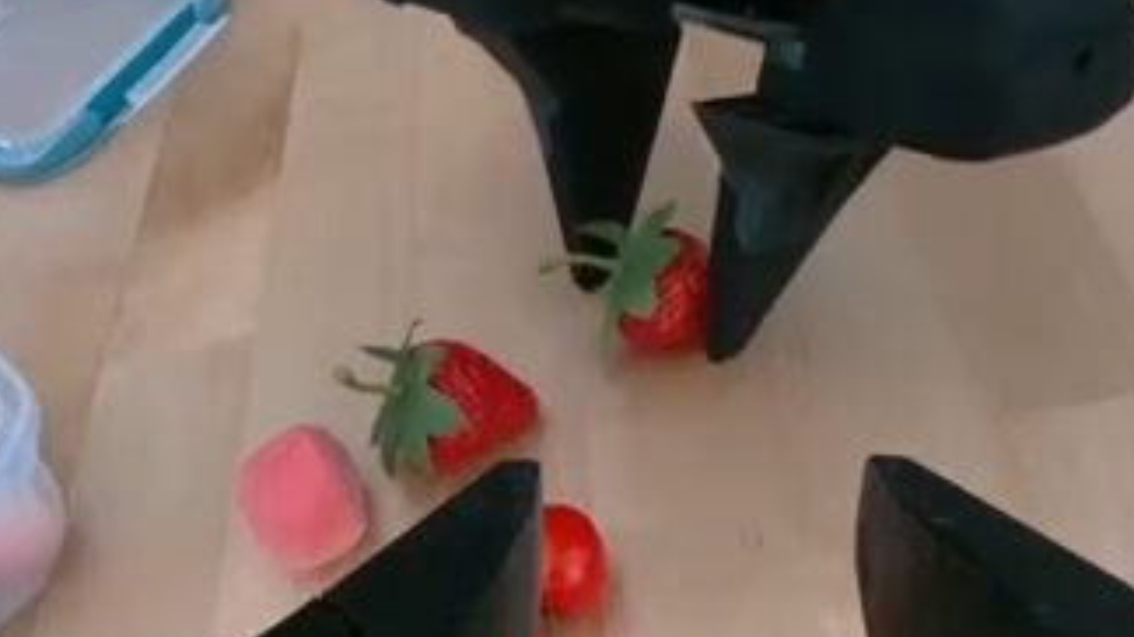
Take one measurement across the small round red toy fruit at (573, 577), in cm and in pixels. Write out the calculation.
True span ≈ 2.2 cm
Endpoints: (572, 615), (577, 510)
Span in pixels = √((577 − 572)² + (615 − 510)²) = 105 px
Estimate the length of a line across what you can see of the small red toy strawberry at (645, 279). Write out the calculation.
True span ≈ 4.1 cm
Endpoints: (596, 225), (702, 342)
Span in pixels = √((702 − 596)² + (342 − 225)²) = 158 px
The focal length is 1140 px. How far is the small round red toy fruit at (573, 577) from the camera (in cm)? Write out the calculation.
Depth = focal length × true span / span in pixels = 1140 × 2.2 / 105 = 23.9 cm
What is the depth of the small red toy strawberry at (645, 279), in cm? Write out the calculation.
Depth = focal length × true span / span in pixels = 1140 × 4.1 / 158 = 29.6 cm
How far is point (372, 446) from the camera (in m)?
0.293
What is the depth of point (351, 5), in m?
0.433
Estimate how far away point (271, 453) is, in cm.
26.7
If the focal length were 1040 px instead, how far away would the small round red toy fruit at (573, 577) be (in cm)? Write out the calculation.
Depth = focal length × true span / span in pixels = 1040 × 2.2 / 105 = 21.8 cm
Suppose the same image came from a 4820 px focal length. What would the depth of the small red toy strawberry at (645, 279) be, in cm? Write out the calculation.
Depth = focal length × true span / span in pixels = 4820 × 4.1 / 158 = 125.1 cm
